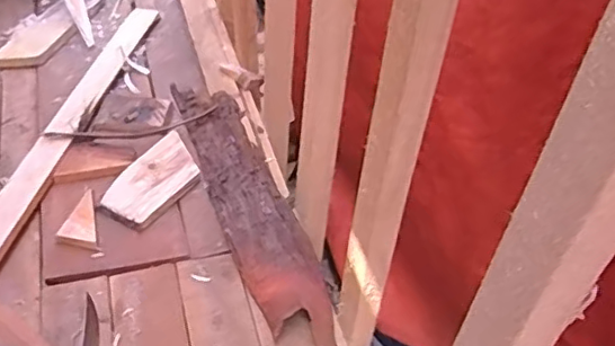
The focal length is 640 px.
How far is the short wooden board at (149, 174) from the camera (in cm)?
95.9
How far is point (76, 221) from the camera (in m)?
0.891
